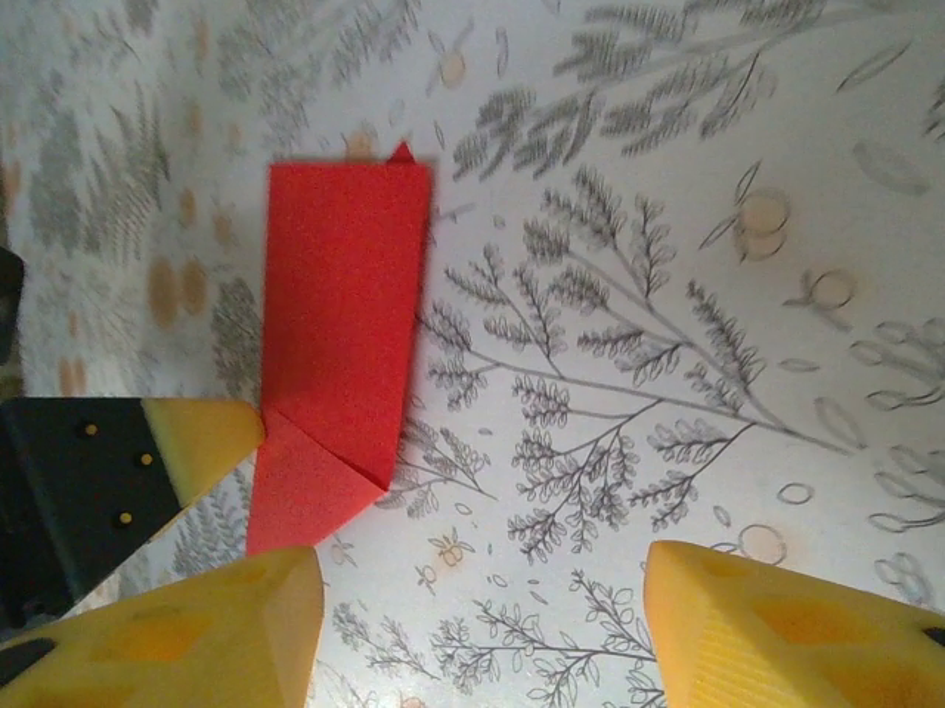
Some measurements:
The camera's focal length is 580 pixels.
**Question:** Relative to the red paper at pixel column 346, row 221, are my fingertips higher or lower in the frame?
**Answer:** Lower.

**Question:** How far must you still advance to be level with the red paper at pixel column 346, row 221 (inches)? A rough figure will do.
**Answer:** 5 in.

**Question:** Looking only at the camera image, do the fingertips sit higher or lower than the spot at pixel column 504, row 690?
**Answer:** Higher.

